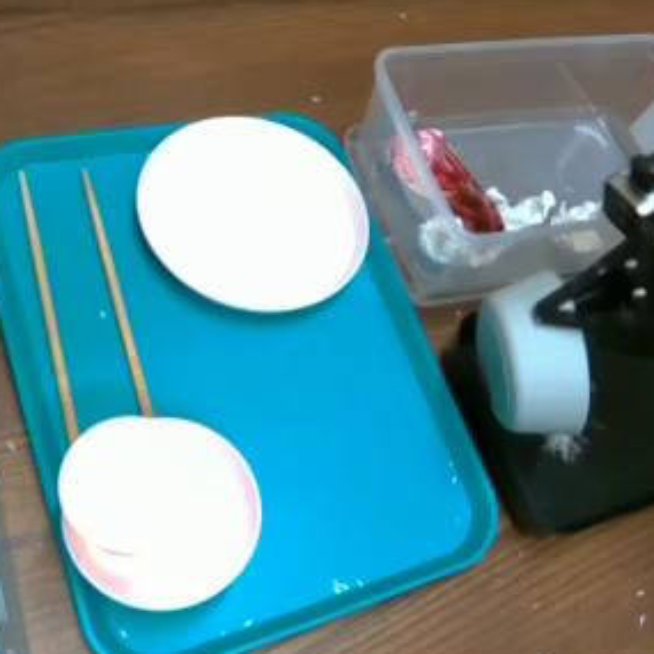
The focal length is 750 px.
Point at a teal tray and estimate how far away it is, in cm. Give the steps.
Position in the image: (313, 382)
Edges: (27, 432), (408, 305)
Apparent size = √((408 - 27)² + (432 - 305)²) = 402 px
Actual size ≈ 30.5 cm
Depth = focal length · actual size / apparent size = 750 · 30.5 / 402 = 56.9 cm
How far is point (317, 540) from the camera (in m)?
0.526
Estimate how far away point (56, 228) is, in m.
0.562
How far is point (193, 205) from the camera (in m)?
0.597
